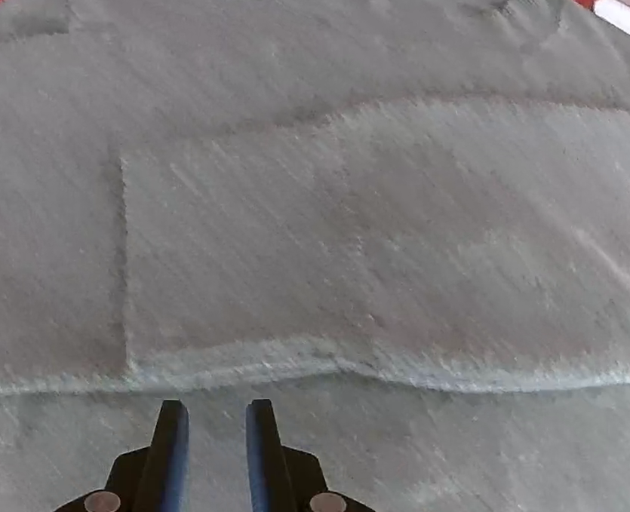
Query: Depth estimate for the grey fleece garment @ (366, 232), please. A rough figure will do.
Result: Around 187 mm.
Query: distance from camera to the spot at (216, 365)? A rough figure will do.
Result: The spot at (216, 365) sits about 160 mm away.
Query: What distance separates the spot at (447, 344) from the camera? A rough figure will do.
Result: About 174 mm from the camera.
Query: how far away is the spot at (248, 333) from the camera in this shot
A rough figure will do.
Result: Around 166 mm.
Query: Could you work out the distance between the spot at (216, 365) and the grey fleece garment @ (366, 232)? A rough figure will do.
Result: I'd say 78 mm.
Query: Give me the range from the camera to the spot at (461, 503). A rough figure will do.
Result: I'd estimate 162 mm.
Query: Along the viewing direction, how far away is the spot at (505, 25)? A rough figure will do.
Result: The camera is 232 mm from the spot at (505, 25).
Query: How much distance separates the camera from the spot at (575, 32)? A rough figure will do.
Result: 241 mm, roughly.
